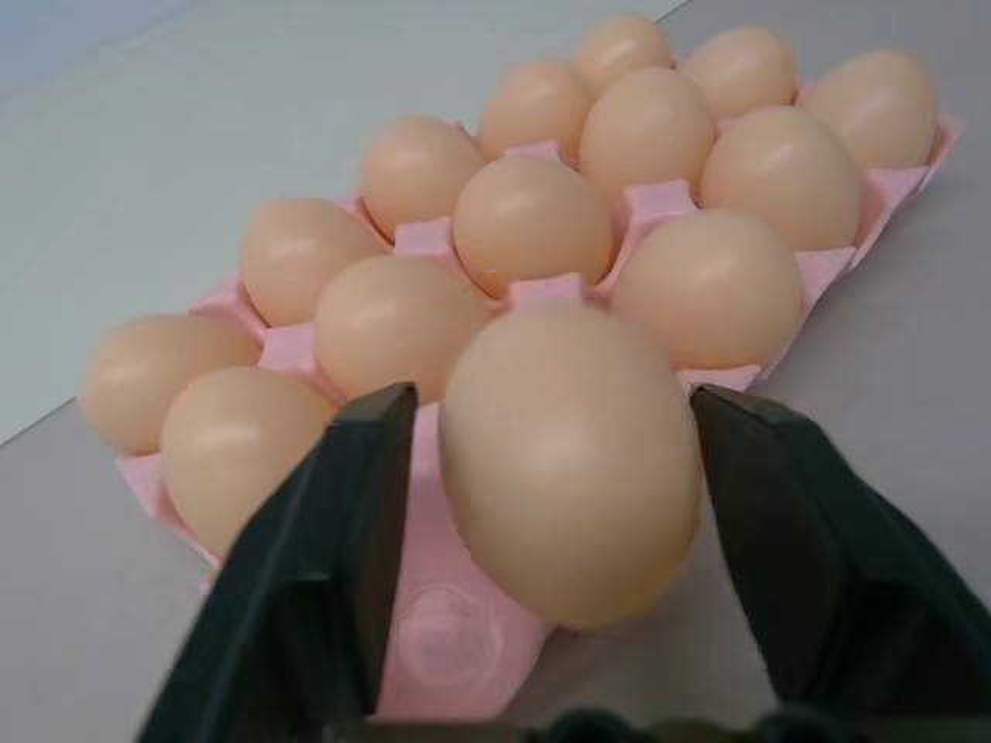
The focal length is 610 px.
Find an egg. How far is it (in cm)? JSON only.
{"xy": [570, 458], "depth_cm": 8.3}
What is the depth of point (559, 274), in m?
0.153
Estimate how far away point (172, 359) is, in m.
0.142
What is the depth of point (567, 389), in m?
0.088
